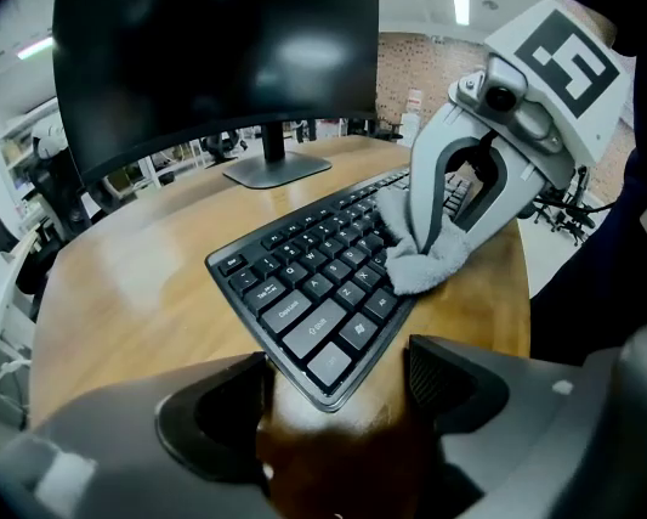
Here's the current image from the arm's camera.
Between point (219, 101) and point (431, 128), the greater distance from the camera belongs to point (219, 101).
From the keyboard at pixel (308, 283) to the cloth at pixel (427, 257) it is 81 mm.
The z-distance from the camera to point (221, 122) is 206 mm.
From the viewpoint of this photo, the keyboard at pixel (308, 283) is 123 mm away.
